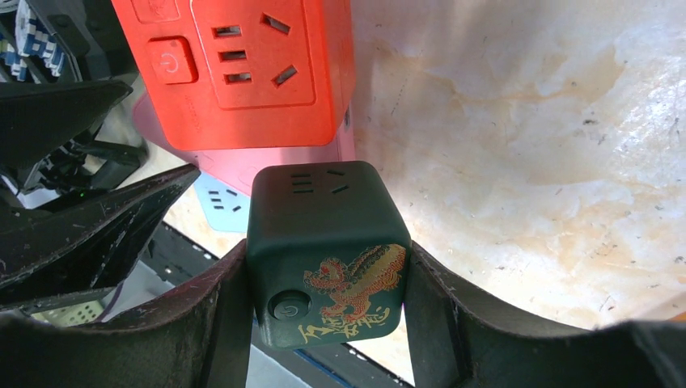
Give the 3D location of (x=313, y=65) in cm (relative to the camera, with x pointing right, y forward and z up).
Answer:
(-0.8, 9.7, 3.7)

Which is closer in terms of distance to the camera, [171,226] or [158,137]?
[158,137]

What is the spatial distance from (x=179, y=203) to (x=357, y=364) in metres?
0.238

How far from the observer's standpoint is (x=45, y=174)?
34.9 cm

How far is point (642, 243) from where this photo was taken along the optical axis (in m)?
0.152

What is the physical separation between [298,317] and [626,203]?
0.145 m

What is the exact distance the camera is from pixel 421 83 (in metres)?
0.166

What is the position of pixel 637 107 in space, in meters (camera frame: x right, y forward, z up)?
(0.110, 0.129, 0.033)

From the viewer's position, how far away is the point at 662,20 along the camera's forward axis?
0.115 metres

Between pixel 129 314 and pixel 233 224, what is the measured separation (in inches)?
7.47

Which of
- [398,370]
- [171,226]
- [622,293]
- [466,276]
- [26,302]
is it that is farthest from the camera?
[171,226]

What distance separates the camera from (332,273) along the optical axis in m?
0.118

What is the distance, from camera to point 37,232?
0.454 ft

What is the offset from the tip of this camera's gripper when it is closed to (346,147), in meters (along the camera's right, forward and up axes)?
(0.006, 0.035, 0.046)

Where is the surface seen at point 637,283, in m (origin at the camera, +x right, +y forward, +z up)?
(0.138, 0.162, -0.041)

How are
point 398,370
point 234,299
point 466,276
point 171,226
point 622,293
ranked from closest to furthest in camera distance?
point 234,299 → point 622,293 → point 466,276 → point 398,370 → point 171,226

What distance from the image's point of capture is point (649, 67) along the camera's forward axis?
0.401ft

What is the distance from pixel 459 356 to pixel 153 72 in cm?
11.2

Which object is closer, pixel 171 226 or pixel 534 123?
pixel 534 123

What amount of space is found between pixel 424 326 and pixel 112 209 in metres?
0.147

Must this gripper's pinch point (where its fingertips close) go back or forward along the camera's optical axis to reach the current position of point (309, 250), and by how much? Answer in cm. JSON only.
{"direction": "back", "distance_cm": 3.7}

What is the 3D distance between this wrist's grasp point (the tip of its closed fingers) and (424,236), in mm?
84

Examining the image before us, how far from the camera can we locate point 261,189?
5.38 inches

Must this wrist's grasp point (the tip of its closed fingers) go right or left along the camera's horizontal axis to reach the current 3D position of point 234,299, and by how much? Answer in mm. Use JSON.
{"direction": "left", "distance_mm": 26}

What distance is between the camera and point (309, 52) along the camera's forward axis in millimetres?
96

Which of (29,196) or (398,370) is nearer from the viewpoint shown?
(398,370)
